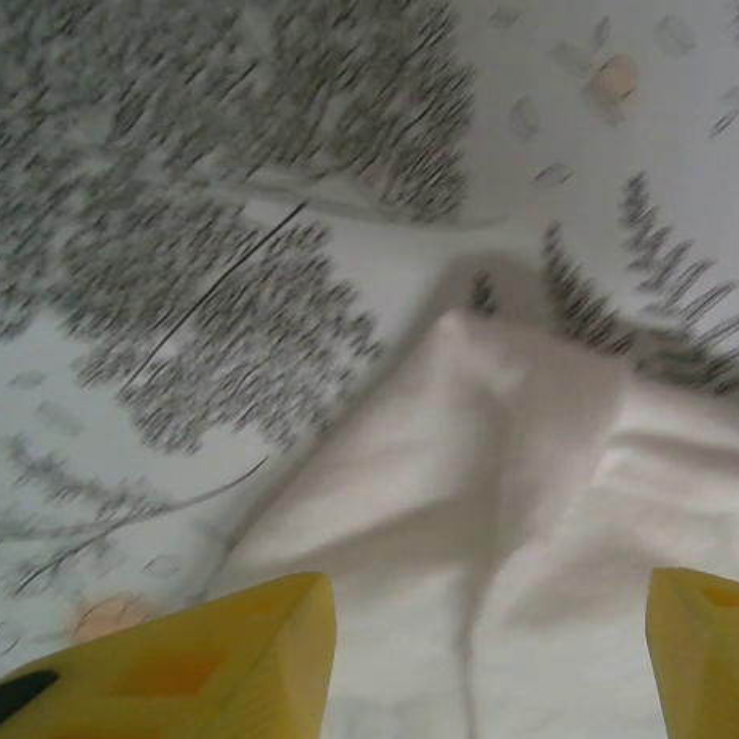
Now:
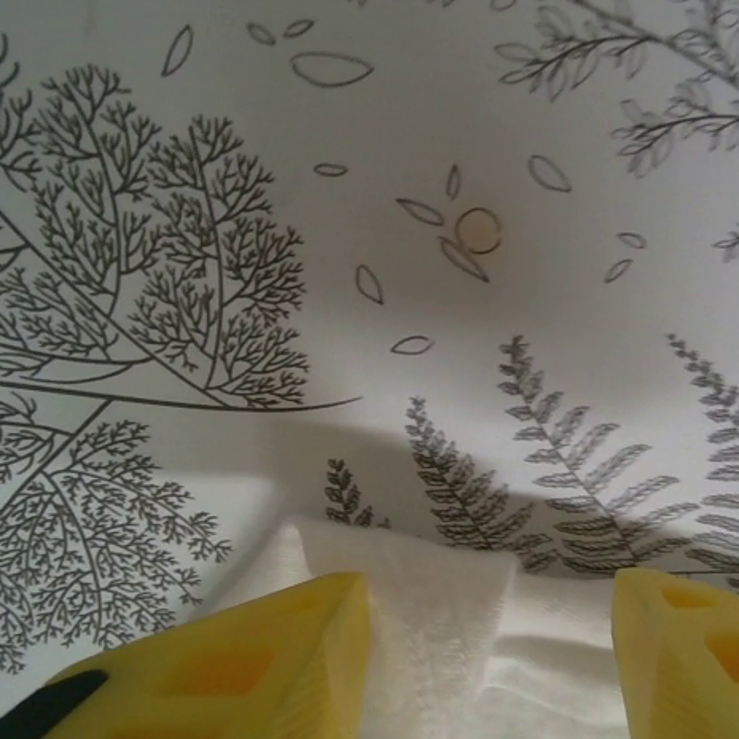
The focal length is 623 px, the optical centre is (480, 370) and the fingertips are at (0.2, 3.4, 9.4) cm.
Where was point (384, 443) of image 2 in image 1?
[523, 260]
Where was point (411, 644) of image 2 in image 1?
[544, 428]
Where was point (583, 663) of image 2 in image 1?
[684, 454]
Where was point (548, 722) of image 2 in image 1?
[647, 515]
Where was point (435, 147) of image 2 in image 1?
[591, 1]
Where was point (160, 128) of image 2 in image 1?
out of view
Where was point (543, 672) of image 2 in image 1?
[650, 461]
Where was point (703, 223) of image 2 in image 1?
out of view
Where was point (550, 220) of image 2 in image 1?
[674, 74]
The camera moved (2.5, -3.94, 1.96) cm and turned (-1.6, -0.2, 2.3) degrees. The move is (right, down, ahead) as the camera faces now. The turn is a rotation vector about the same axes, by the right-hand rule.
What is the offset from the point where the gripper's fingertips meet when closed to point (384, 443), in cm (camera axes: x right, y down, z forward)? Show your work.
Same point in image 1: (523, 260)
Lens distortion: small
Without the rotation = (523, 260) rotated by (1.6, 0.2, -2.3) degrees = (521, 240)
Parallax in y = 240 - 443 = -203 px
Pixels from centre = 240 - 370 = -130 px
Depth = (focal length * move down - pixels from centre * move ahead) / parallax = (623 * (-3.94) - (-130) * 1.96) / (-203) = (-2454.62 - (-254.8)) / (-203) = -2199.82 / (-203) = 10.8 cm
Right of the camera = (x - centre x) * depth / focal length = (384 - 480) * 10.8 / 623 = -1.7 cm
Down from the camera = (y - centre y) * depth / focal length = (443 - 370) * 10.8 / 623 = 1.3 cm
From the fingertips = (right, down, depth) - fingertips = (-1.7, 1.3, 10.8) - (0.2, 3.4, 9.4) = (-1.9, -2.1, 1.4) cm
Between the fingers? no
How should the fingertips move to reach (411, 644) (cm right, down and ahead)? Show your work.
Same point in image 1: (544, 428)
Lens distortion: small
Without the rotation = (544, 428) rotated by (1.6, 0.2, -2.3) degrees = (548, 408)
Parallax in y = 408 - 644 = -236 px
Pixels from centre = 408 - 370 = 38 px
Depth = (focal length * move down - pixels from centre * move ahead) / parallax = (623 * (-3.94) - 38 * 1.96) / (-236) = (-2454.62 - 74.48) / (-236) = -2529.1 / (-236) = 10.7 cm
Right of the camera = (x - centre x) * depth / focal length = (411 - 480) * 10.7 / 623 = -1.2 cm
Down from the camera = (y - centre y) * depth / focal length = (644 - 370) * 10.7 / 623 = 4.7 cm
From the fingertips = (right, down, depth) - fingertips = (-1.2, 4.7, 10.7) - (0.2, 3.4, 9.4) = (-1.4, 1.3, 1.3) cm
Between the fingers? maybe
